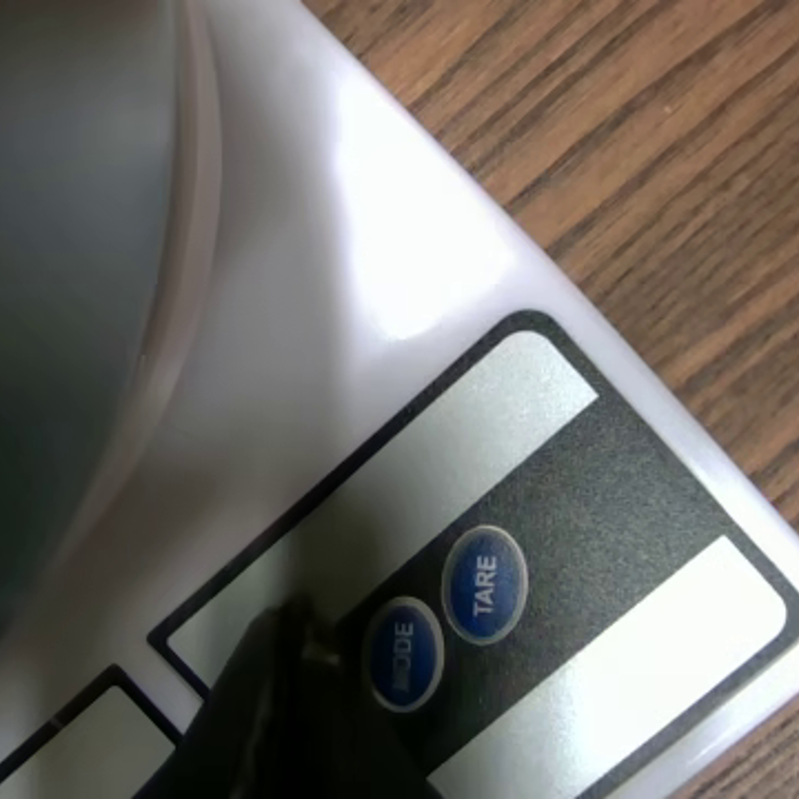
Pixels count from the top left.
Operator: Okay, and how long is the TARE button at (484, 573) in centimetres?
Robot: 1.6
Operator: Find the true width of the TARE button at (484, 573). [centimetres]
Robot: 1.1
